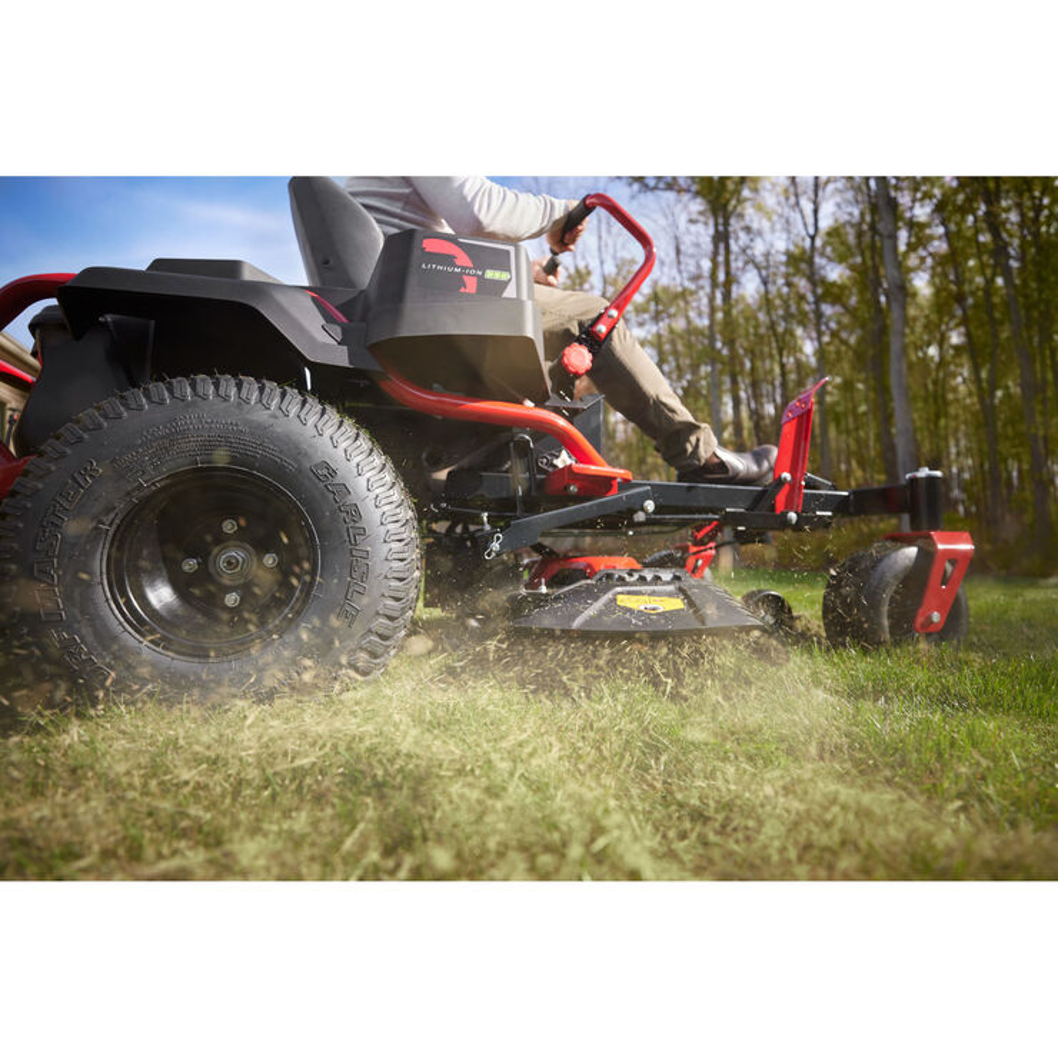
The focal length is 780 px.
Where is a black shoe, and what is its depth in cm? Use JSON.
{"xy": [734, 468], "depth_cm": 150.9}
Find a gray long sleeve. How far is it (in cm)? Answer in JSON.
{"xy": [456, 205], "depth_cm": 134.4}
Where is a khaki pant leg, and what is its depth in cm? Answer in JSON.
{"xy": [626, 378], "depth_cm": 144.3}
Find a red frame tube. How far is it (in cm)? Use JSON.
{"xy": [485, 411], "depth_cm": 122.6}
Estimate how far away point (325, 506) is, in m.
1.032
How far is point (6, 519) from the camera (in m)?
0.965
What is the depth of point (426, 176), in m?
1.390
